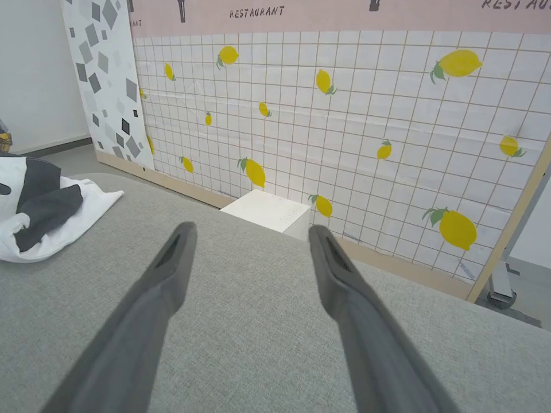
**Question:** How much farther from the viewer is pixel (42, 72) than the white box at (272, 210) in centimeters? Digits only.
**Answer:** 56.7

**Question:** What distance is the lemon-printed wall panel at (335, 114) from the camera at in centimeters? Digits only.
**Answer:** 75.1

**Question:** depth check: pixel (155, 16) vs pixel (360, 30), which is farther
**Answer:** pixel (155, 16)

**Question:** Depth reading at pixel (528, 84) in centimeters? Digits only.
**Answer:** 54.9

